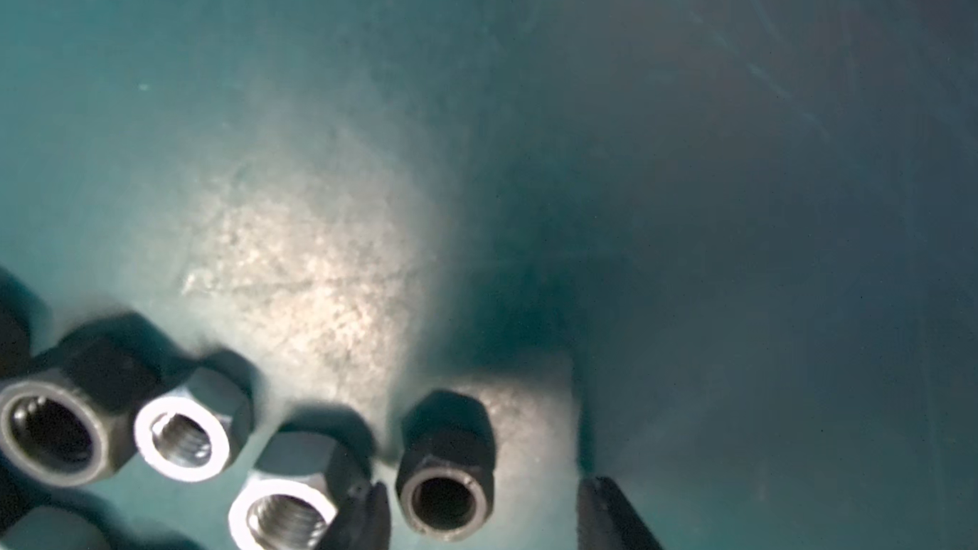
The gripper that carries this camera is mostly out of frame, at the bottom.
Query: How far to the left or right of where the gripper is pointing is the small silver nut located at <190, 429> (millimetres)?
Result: 63 to the left
